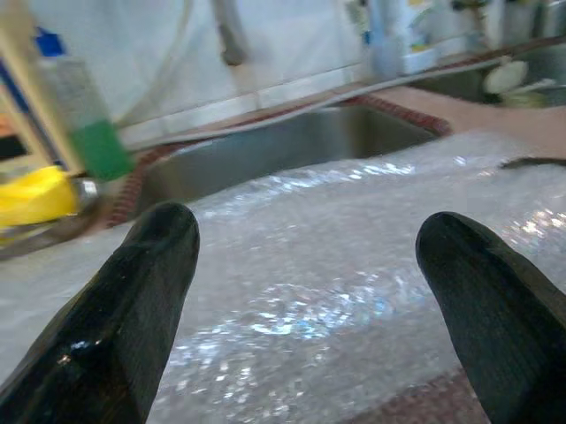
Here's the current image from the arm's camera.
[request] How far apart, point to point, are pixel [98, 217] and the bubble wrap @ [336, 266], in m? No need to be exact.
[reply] 0.32m
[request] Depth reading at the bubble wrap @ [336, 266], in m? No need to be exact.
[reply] 0.22m
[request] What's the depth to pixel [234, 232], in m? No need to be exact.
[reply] 0.27m
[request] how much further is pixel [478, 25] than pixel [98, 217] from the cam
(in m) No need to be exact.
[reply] 0.28m
